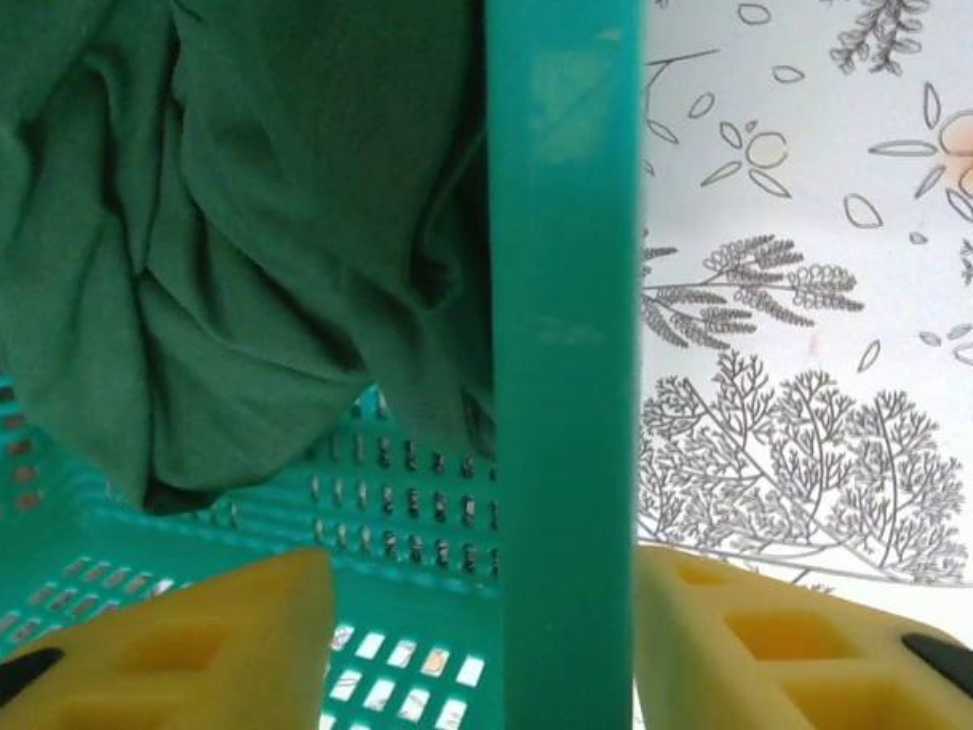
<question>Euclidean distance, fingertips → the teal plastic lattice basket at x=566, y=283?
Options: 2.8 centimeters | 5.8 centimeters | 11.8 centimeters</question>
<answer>5.8 centimeters</answer>
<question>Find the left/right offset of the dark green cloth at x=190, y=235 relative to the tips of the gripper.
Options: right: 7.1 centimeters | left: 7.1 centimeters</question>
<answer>left: 7.1 centimeters</answer>
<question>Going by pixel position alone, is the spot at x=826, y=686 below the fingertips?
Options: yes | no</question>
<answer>yes</answer>
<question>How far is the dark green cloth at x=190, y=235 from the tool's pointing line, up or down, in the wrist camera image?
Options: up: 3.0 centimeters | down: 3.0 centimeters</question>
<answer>up: 3.0 centimeters</answer>
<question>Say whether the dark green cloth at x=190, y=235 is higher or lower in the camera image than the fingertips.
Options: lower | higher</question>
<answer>higher</answer>
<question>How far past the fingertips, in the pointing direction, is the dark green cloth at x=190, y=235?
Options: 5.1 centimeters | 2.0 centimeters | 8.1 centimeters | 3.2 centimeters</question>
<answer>8.1 centimeters</answer>
